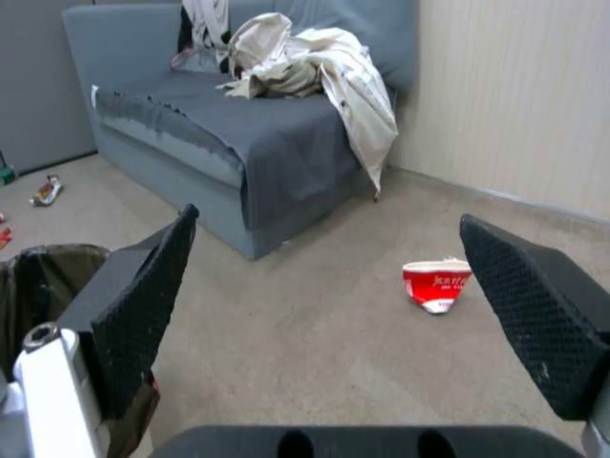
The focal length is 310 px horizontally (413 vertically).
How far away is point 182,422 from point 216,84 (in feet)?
3.362

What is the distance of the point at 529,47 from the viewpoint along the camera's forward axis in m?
0.925

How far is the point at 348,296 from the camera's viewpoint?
29.25 inches

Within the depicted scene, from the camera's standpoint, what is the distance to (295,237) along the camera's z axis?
37.73 inches

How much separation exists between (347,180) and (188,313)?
0.595 metres

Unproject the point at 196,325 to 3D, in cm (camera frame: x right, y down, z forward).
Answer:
(-25.0, 16.3, 70.5)

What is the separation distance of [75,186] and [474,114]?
5.462 ft

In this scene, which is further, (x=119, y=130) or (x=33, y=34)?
(x=33, y=34)

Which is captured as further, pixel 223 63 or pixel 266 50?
pixel 223 63

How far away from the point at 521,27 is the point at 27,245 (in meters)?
1.658

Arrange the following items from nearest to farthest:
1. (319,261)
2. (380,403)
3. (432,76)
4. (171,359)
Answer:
1. (380,403)
2. (171,359)
3. (319,261)
4. (432,76)

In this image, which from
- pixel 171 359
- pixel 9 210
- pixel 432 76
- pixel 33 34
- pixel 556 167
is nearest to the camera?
pixel 171 359

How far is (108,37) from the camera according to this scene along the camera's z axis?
4.882ft

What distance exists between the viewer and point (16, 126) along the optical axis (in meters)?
1.470

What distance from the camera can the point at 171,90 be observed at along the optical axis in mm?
1187

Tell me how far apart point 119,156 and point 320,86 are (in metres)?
1.024

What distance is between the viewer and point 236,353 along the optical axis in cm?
63.4

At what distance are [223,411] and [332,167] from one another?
23.29 inches

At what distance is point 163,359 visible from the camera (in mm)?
639

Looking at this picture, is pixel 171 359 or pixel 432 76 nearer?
pixel 171 359

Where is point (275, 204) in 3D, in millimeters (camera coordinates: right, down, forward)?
(-80, -48, 801)

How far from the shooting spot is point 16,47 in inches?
55.32

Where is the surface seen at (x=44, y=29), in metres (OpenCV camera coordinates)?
(-1.244, -0.711, 1.453)
